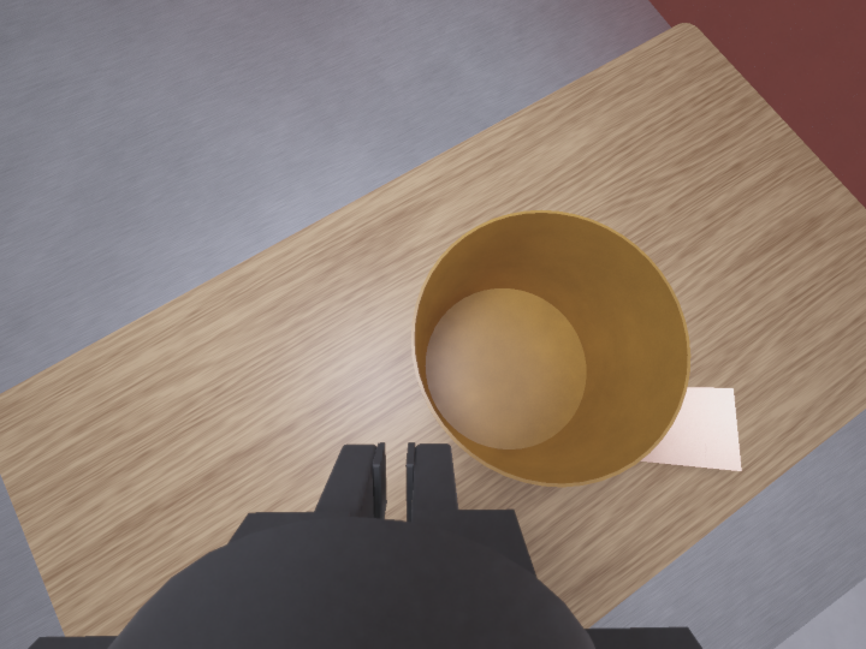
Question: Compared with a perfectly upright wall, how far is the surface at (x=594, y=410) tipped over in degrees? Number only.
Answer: 5

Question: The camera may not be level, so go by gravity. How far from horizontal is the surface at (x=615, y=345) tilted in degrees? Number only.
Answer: 86

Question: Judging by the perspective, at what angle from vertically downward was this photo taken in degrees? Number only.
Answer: 13

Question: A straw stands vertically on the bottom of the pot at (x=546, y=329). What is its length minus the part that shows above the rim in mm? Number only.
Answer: 104

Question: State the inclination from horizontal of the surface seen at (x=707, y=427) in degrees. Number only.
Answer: 33

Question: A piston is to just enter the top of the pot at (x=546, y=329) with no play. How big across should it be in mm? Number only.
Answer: 129

